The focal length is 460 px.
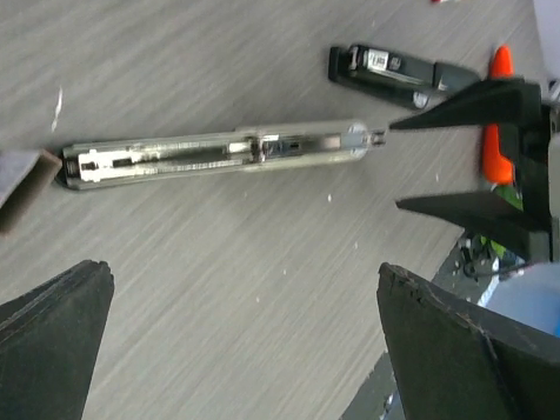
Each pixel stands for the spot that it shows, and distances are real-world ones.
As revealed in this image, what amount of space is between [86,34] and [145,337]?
193mm

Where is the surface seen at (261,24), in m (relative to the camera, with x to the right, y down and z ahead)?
(-0.014, -0.141, 0.352)

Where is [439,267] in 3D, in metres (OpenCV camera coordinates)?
(0.189, 0.069, 0.561)

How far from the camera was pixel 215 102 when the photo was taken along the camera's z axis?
12.94 inches

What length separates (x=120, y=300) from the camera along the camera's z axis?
11.40 inches

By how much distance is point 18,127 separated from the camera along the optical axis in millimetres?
243

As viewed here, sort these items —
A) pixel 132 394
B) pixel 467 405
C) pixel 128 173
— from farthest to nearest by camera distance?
pixel 132 394 > pixel 128 173 > pixel 467 405

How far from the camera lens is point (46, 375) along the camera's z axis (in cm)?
9.9

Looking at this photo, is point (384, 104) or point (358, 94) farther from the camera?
point (384, 104)

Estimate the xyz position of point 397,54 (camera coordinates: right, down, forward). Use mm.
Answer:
(99, -132, 399)

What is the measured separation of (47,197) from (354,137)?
24.4 cm

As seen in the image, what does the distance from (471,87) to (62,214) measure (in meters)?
0.29

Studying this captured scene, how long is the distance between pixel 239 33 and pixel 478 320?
295 mm

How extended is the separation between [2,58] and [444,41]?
458 millimetres

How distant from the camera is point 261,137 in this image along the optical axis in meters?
0.33

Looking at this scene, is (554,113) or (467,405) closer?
(467,405)

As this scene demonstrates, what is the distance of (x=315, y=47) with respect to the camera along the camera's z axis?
39.4 centimetres

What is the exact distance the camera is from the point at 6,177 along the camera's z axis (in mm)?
203

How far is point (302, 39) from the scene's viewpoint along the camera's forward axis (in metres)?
0.38

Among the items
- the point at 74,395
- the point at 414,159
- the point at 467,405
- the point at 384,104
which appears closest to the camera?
the point at 467,405

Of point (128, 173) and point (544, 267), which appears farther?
point (544, 267)

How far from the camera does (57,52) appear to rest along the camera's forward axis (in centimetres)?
25.4

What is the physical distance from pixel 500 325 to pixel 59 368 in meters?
0.10
